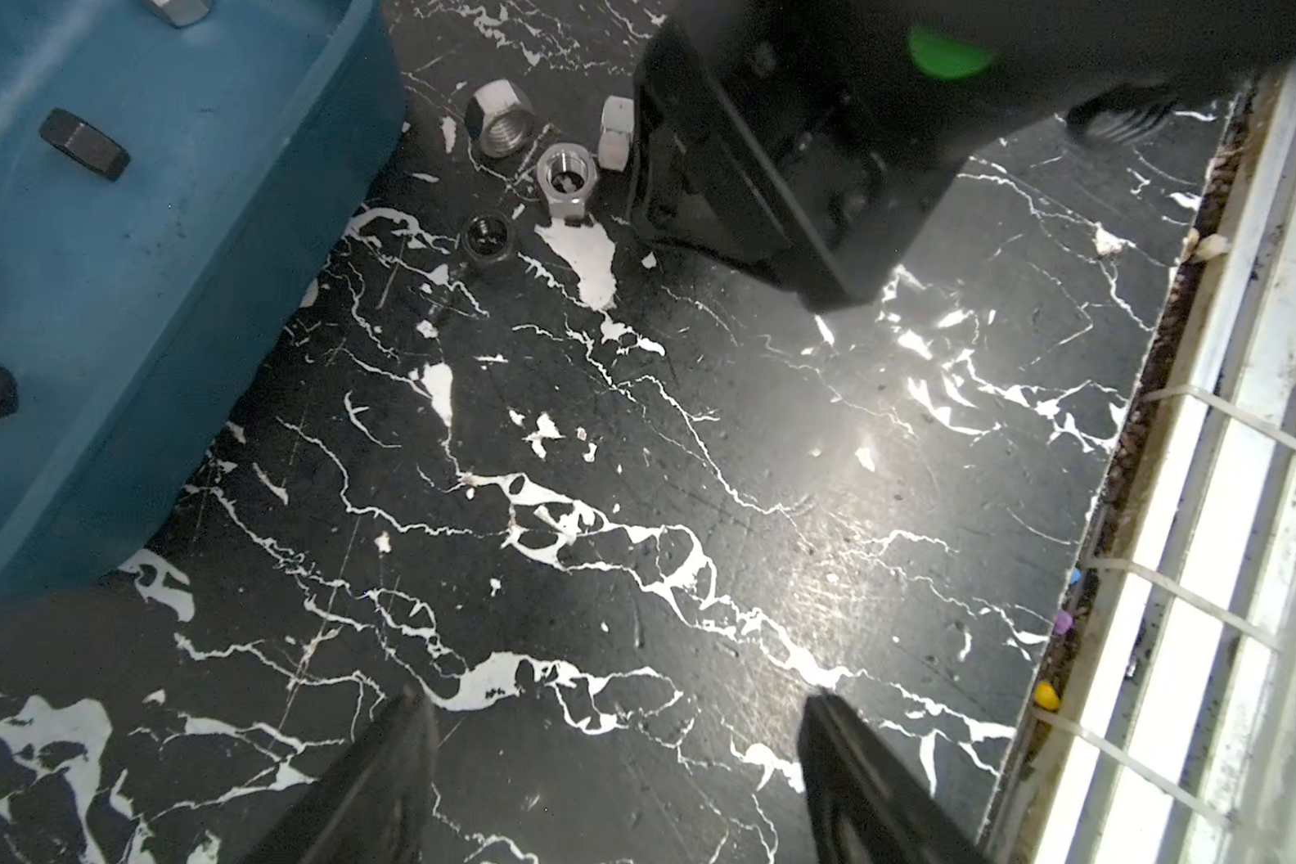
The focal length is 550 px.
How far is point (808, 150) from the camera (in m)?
0.119
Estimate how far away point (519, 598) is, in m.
0.196
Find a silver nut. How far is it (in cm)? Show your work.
Location: (500, 116)
Opposite edges: (469, 133), (530, 103)
Size in pixels = sqrt((530 - 469)^2 + (133 - 103)^2) = 68 px
Actual size: about 2.6 cm
Depth = focal length * actual size / size in pixels = 550 * 2.6 / 68 = 21.0 cm
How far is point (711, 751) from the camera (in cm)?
19.1
